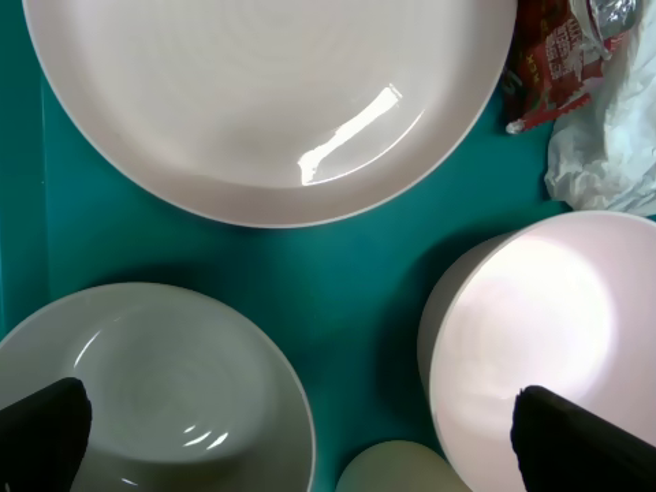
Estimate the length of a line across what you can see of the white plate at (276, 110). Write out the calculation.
Actual size ≈ 15.8 cm
Edges: (67, 113), (480, 113)
Size in the image = 480 - 67 = 413 px
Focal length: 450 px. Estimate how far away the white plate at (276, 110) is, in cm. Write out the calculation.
Distance = focal length * actual size / size in the image = 450 * 15.8 / 413 = 17.2 cm
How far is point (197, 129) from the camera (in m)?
0.18
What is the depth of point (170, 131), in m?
0.18
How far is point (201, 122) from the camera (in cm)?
18.4
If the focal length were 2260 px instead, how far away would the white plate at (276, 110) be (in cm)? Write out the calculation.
Distance = focal length * actual size / size in the image = 2260 * 15.8 / 413 = 86.5 cm
